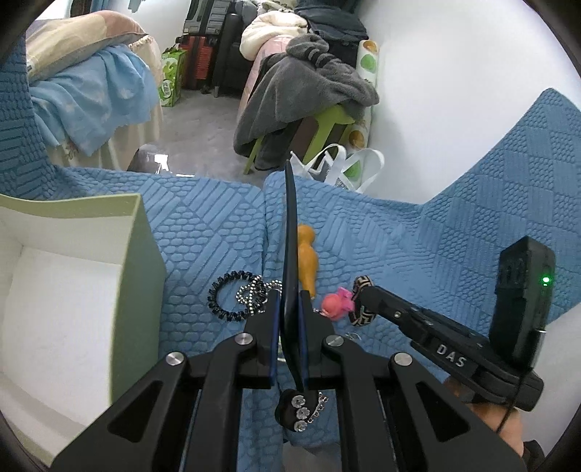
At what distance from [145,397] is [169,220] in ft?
0.708

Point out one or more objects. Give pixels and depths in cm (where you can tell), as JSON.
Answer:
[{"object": "pink charm", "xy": [336, 304], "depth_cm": 21.7}, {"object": "thin dark hair band", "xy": [291, 218]}, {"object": "black-and-beige patterned bangle", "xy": [358, 317]}, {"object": "black spiral hair tie", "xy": [223, 294]}, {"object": "silver bead chain", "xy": [252, 294]}, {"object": "blue quilted cover", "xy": [454, 247], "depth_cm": 34.7}]

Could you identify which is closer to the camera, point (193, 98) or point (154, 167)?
point (154, 167)

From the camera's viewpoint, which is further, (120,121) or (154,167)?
(154,167)

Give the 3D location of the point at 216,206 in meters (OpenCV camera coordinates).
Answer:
(-0.086, -0.041, 0.260)

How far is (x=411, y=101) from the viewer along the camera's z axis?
56.1 centimetres

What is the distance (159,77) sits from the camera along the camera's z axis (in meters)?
0.477

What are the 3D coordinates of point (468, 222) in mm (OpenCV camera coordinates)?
(351, -35, 328)

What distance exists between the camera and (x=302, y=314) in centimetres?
9.7

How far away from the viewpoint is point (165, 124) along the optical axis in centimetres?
93.8

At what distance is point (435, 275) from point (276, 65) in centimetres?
76.4

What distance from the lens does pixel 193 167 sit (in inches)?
33.31

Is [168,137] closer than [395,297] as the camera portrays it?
No

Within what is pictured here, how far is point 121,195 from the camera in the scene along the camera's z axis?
0.338ft

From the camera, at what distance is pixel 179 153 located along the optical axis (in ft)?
2.835

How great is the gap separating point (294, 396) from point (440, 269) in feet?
1.285

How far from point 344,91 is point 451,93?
330 mm

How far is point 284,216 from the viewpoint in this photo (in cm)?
27.0
